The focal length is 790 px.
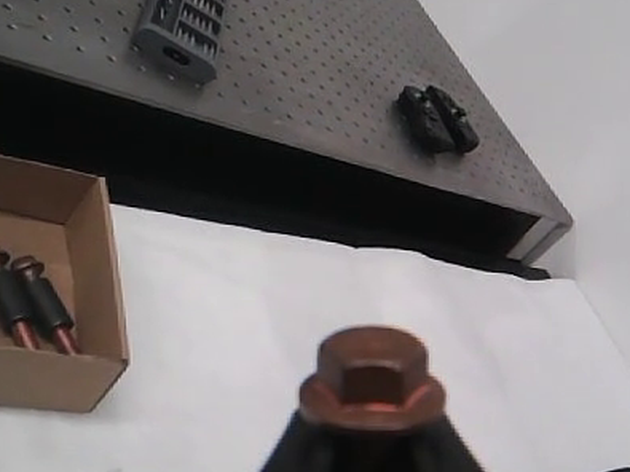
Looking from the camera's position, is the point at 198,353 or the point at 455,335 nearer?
the point at 198,353

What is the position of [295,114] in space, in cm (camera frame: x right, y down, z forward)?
(-1.8, -11.6, 75.1)

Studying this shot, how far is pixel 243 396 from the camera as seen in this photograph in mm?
542

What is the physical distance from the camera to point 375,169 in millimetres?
773

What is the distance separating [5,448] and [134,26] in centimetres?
39.0

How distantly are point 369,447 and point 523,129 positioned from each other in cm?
105.0

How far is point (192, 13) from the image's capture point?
71.2cm

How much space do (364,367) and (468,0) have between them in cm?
119.2

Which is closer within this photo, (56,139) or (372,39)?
(56,139)

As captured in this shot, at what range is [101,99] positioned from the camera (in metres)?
0.601

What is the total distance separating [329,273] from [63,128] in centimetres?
25.0

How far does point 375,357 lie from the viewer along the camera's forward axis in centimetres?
9.9

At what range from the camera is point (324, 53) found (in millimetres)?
895

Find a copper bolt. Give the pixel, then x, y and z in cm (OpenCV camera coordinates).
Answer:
(370, 378), at (0.7, 1.8, 9.8)

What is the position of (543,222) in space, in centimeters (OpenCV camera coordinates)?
(28.4, -1.7, 96.7)

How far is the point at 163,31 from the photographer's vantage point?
65.8 centimetres

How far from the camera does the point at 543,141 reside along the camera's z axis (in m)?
1.060

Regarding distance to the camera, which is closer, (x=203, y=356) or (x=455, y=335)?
(x=203, y=356)
